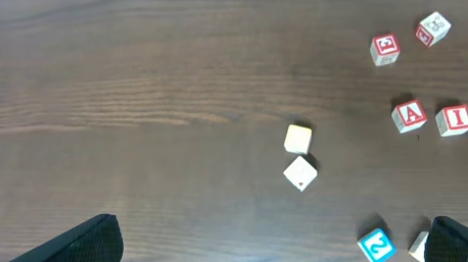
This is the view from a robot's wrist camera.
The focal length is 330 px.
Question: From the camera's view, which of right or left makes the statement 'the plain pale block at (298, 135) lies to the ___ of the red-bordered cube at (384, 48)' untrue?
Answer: right

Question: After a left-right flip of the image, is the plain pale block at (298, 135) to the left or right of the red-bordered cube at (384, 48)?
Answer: right

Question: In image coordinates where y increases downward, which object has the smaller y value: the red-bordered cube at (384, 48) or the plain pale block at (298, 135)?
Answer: the red-bordered cube

